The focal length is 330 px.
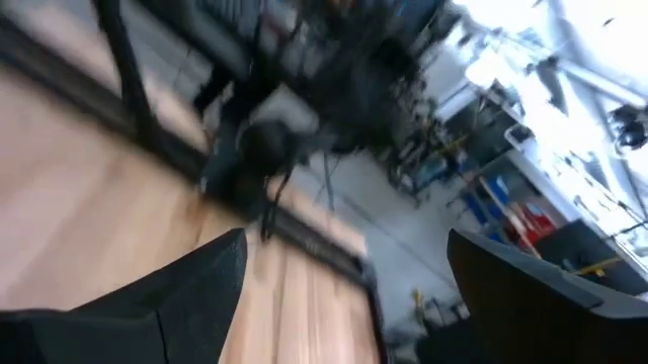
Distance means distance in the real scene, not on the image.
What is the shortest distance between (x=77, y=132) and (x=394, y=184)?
4322 millimetres

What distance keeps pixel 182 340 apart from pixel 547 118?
5.513 meters

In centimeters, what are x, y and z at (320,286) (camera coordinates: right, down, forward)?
(-0.1, 18.1, 58.2)

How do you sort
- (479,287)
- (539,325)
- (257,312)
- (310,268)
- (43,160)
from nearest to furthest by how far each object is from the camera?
(539,325)
(479,287)
(43,160)
(257,312)
(310,268)

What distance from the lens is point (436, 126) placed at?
454.9cm

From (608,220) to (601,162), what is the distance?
0.750m

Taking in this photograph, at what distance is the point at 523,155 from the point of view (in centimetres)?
470.5

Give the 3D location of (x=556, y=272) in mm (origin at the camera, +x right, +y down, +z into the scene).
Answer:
(53, 20, 73)

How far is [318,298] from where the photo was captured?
1.829 feet

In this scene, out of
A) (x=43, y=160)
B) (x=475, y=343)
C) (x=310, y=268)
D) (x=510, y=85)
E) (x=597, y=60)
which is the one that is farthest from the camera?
(x=510, y=85)

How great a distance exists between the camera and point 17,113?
1.146 ft

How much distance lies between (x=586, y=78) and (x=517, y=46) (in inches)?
41.03

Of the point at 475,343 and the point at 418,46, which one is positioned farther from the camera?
the point at 475,343

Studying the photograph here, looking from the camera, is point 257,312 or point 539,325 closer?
point 539,325

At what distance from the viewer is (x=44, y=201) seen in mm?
318

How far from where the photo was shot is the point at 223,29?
75.6 centimetres

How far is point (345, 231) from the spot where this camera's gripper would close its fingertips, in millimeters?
655

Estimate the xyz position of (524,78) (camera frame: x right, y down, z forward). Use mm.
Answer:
(2803, -1465, 4484)

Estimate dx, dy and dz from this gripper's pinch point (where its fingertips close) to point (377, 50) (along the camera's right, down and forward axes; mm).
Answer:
(44, -151, 212)

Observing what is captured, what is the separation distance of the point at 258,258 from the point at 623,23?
3999 mm

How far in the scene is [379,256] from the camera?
2.837 meters

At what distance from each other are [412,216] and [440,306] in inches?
66.24

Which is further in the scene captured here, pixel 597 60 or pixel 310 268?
pixel 597 60

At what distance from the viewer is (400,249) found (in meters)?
3.311

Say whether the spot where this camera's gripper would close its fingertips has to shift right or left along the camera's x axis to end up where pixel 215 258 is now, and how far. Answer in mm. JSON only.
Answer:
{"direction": "left", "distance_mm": 37}

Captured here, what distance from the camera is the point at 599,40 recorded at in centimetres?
311.9

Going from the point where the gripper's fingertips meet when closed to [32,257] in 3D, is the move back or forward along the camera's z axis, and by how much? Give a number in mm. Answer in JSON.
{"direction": "forward", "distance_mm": 175}
